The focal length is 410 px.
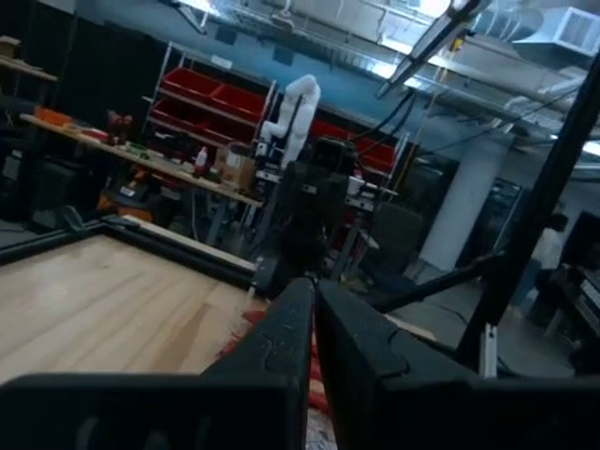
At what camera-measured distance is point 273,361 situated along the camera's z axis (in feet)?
0.20

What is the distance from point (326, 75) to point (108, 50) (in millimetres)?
2342

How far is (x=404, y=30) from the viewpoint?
14.649 ft

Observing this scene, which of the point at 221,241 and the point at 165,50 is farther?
the point at 165,50

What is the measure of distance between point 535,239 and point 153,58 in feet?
13.20

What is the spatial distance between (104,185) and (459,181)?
371.4 centimetres

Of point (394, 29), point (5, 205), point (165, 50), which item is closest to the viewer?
point (5, 205)

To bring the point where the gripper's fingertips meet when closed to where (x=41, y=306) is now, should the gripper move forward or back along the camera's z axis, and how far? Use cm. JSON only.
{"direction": "forward", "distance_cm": 33.8}

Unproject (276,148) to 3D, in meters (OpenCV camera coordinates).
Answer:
(-0.171, -0.553, 2.925)

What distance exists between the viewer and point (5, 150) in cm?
264.1

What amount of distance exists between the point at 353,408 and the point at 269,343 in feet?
0.07

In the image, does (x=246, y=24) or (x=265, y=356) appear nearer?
(x=265, y=356)

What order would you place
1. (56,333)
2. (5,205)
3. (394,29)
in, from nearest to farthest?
(56,333), (5,205), (394,29)

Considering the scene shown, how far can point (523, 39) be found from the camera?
3.77 m

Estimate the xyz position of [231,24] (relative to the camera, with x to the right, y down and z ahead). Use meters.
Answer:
(-0.796, -2.329, 4.667)

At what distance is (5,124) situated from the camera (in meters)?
3.15

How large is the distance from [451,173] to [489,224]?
0.71 meters

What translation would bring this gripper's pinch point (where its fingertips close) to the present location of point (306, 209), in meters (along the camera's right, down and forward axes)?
(0.004, -0.042, 0.475)

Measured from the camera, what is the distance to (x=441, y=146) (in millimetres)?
4715

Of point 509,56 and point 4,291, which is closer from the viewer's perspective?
point 4,291

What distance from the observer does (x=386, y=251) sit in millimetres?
3414

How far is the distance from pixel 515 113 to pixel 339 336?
205.65 inches

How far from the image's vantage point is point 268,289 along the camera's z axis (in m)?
0.74

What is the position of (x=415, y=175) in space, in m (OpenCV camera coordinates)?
(1.316, -0.563, 4.702)

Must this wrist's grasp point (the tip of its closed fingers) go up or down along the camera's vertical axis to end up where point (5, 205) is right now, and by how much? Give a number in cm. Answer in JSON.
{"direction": "up", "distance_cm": 15.4}

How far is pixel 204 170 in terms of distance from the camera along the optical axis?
3203 millimetres

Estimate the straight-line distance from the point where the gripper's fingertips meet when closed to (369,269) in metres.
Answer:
3.34
